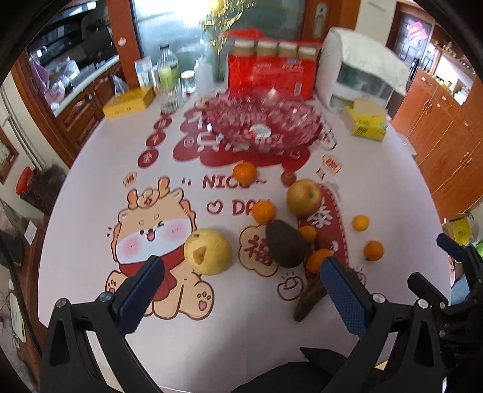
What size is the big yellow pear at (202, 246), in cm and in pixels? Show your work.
Real size ≈ 7.0 cm
Opposite edges: (191, 233), (223, 271)
Apparent size = √((223 - 191)² + (271 - 233)²) = 50 px
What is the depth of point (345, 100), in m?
0.45
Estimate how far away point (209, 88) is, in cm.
52.3
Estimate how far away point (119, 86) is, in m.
1.27
